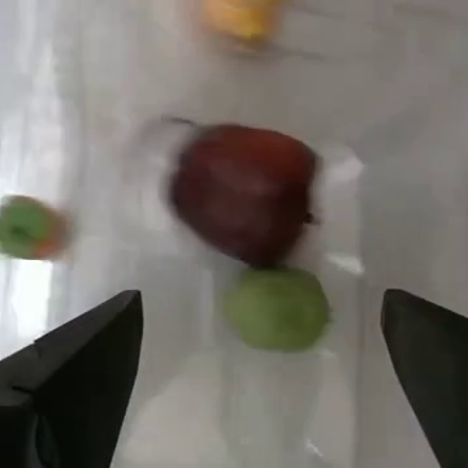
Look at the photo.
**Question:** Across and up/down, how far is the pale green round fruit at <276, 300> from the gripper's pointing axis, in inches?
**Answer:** right by 0.5 inches and down by 1.5 inches

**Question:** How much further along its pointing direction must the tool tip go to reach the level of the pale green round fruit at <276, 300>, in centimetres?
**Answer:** 7.6 centimetres

